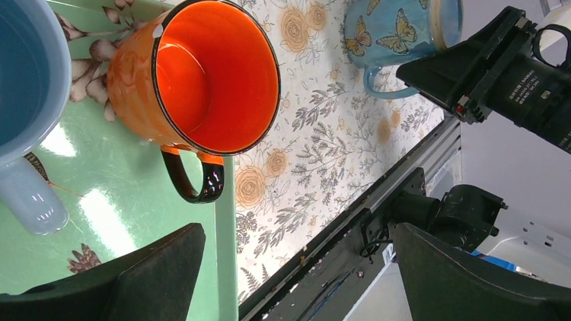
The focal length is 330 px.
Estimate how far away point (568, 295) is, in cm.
6.2
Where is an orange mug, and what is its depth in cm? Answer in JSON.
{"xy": [192, 74], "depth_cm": 25.7}
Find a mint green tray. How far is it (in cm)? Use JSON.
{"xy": [100, 165], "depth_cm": 22.5}
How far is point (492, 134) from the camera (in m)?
0.703
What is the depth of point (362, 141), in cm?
46.2
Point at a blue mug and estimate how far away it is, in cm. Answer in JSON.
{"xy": [399, 29], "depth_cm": 35.4}
